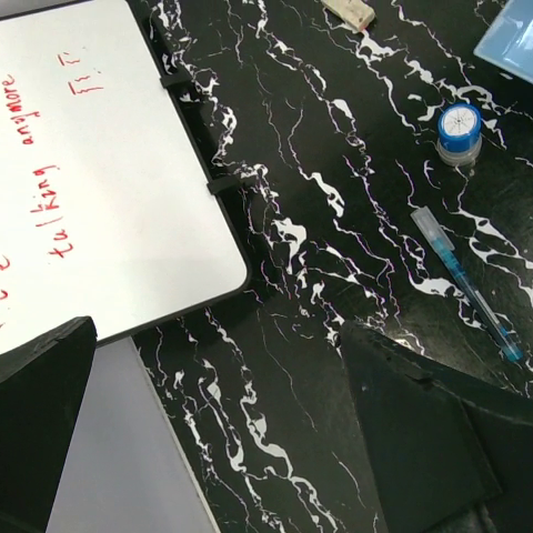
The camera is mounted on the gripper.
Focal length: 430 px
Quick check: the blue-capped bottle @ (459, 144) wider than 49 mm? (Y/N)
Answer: N.
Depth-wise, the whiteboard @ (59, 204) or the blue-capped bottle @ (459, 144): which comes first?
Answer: The closer one is the blue-capped bottle.
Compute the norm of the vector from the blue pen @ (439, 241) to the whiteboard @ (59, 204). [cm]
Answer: Looks like 35.6 cm.
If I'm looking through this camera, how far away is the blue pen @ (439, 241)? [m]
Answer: Approximately 0.364 m.
